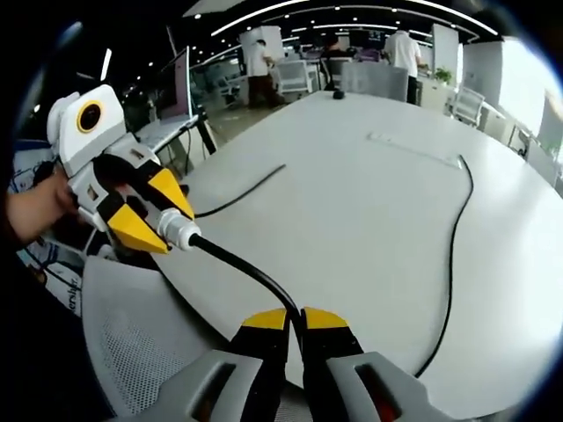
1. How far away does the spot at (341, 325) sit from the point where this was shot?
Close to 0.078 m.
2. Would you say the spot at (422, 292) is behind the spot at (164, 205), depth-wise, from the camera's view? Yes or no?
Yes.
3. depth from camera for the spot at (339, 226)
0.296 m.
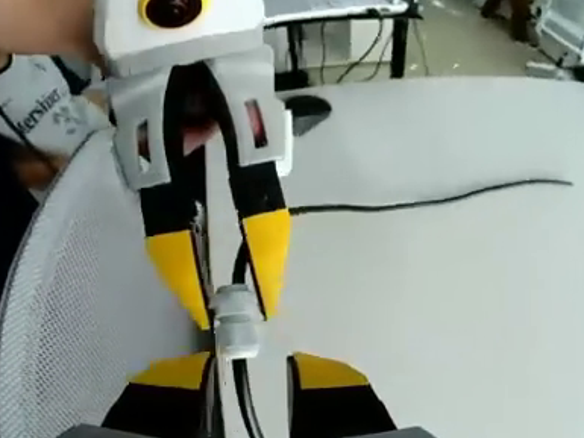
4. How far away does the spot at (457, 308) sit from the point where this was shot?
Close to 0.294 m.
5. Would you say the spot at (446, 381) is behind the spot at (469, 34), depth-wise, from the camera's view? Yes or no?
No.
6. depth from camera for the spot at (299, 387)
0.083 m.
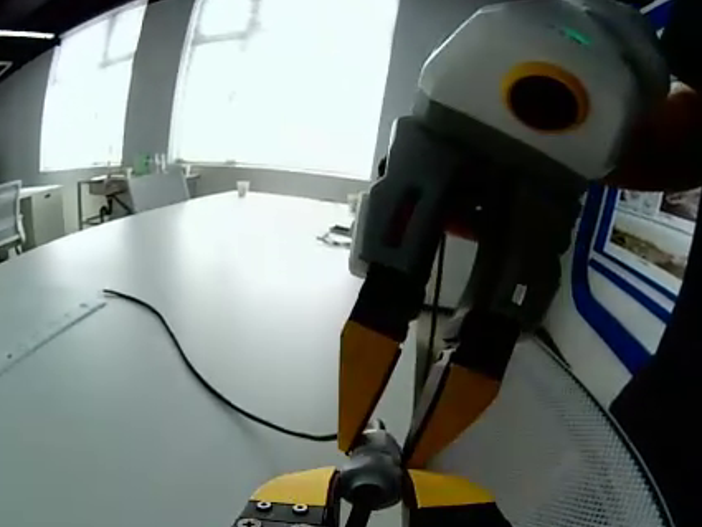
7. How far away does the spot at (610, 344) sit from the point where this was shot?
Close to 1.416 m.
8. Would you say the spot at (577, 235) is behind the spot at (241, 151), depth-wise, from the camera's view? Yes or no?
No.
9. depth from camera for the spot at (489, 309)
0.119 m.
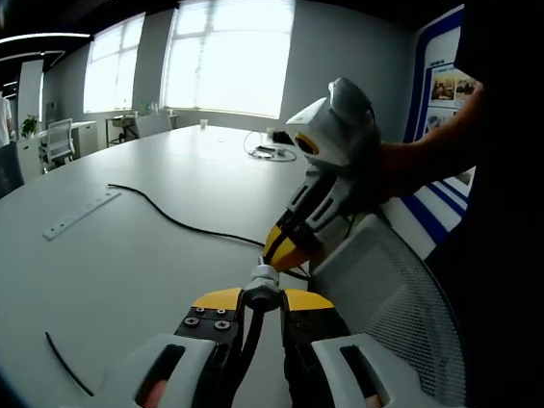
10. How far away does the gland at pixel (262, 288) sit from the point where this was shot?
Close to 0.110 m.
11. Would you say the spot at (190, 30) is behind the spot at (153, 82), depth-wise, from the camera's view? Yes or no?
No.
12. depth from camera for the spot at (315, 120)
0.156 m.
